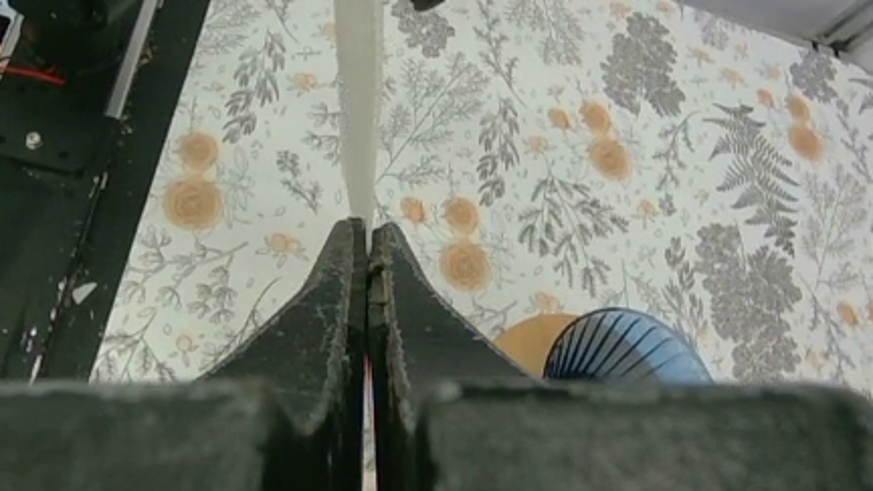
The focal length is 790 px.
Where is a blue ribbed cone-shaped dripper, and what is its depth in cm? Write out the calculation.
Location: (617, 346)
Endpoints: (554, 345), (688, 345)
Apparent span = 688 - 554 = 134 px
Actual span ~ 6.4 cm
Distance = focal length * actual span / apparent span = 790 * 6.4 / 134 = 37.7 cm
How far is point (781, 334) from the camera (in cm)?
65.1
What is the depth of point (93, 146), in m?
0.533
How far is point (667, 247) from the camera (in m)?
0.656
